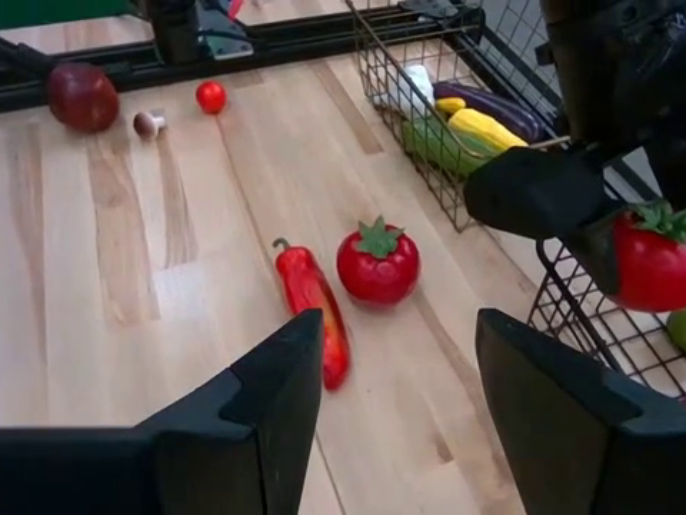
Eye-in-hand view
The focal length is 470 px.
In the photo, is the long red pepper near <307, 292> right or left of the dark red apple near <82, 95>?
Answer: right
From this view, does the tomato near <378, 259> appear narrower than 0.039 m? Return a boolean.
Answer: False
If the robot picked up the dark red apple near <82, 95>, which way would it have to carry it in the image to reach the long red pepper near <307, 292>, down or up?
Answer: down
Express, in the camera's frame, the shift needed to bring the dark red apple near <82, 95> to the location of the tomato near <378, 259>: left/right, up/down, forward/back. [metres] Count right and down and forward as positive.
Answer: 0.302, 0.168, -0.114
